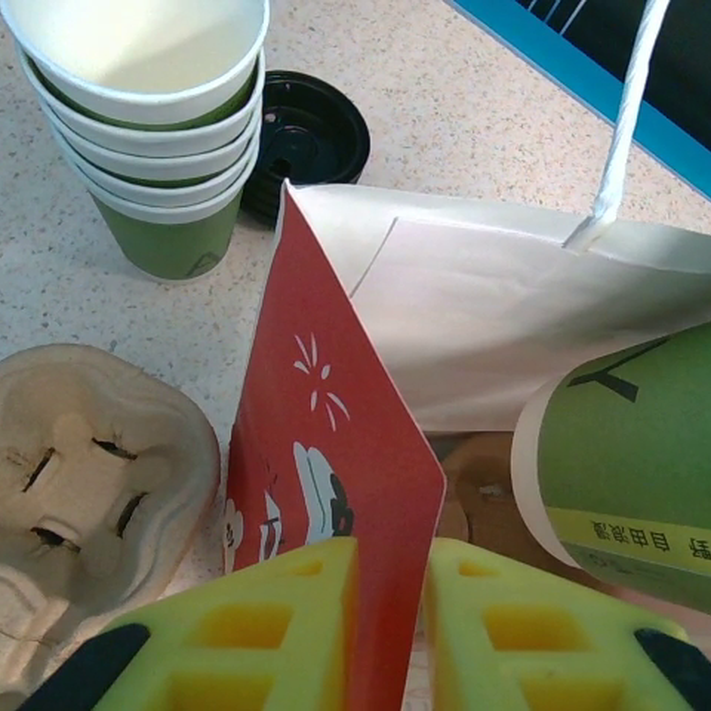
**Question:** If the cup started tipping sideways toward the black lid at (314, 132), which side of the cup, right or left as the camera sees it, would need a brace?
**Answer:** Right.

**Question:** Annotating this image, I draw a line starting at the gripper and ending at the cup. Does it head left or right?
**Answer:** Left.

**Question:** If someone said the black lid is nearer the camera than the cup, would they be right or wrong?
**Answer:** Wrong.

